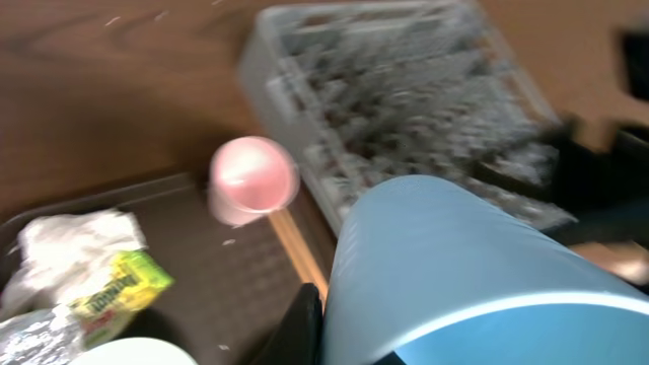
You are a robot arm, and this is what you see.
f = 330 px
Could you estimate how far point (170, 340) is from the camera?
30.0 centimetres
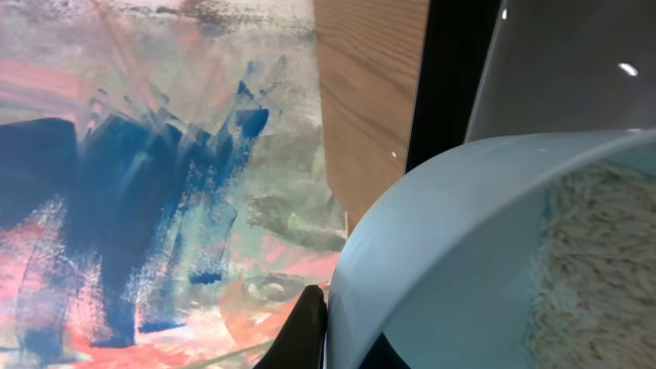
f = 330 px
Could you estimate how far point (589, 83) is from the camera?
14.5 centimetres
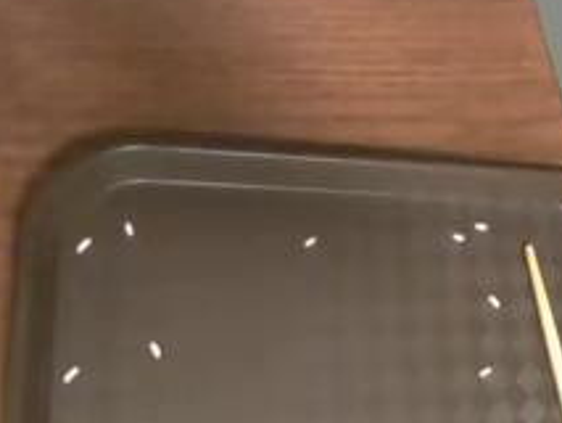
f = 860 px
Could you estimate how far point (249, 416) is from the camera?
38.0 centimetres
